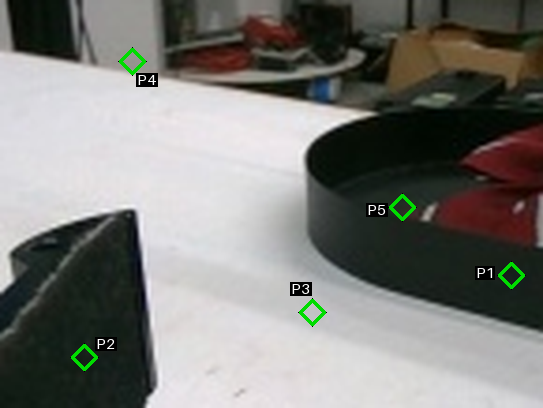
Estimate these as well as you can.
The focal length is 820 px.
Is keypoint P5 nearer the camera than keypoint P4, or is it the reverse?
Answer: Keypoint P5
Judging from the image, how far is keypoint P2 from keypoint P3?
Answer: 195 mm
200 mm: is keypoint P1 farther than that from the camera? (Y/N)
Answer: Y
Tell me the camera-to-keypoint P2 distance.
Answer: 86 mm
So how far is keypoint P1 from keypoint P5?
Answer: 110 mm
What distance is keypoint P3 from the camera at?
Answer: 277 mm
